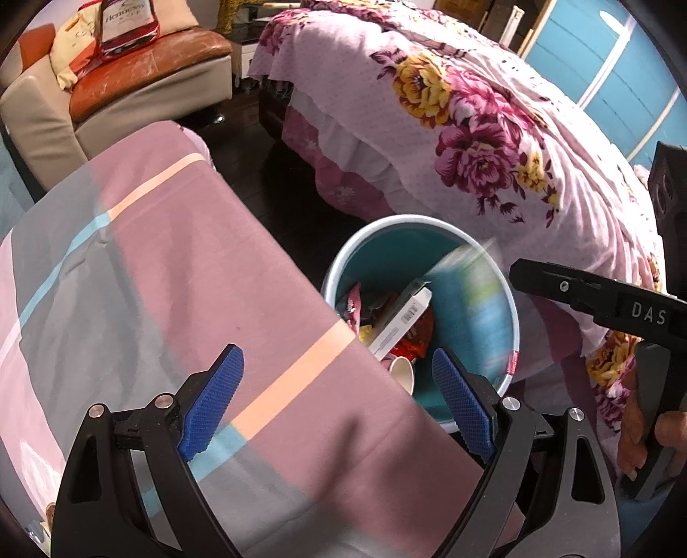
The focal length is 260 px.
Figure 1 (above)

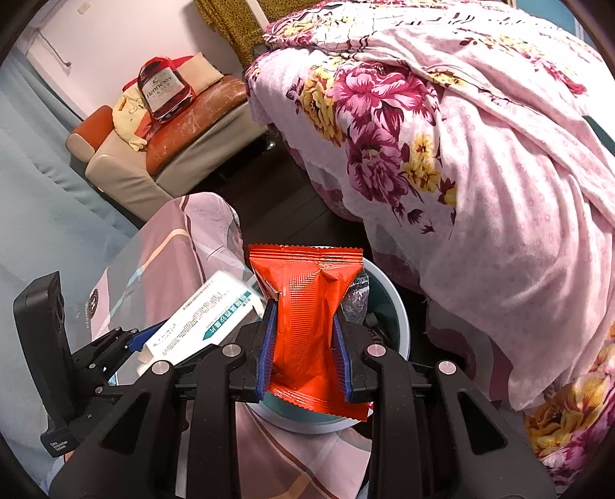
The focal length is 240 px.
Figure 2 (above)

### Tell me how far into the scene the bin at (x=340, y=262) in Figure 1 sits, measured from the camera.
about 24.4 cm

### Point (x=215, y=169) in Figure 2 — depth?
about 118.5 cm

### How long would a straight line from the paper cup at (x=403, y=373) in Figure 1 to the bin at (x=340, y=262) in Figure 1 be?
about 19.8 cm

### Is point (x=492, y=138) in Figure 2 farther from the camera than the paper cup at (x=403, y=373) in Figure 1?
no

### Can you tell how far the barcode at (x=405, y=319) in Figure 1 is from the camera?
about 33.7 cm

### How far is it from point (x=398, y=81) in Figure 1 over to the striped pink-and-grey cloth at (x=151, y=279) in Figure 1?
about 40.1 cm

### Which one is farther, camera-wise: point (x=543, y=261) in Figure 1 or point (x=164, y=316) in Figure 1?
point (x=543, y=261) in Figure 1

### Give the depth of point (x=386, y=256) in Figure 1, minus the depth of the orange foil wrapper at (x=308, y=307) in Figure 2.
22.6 cm

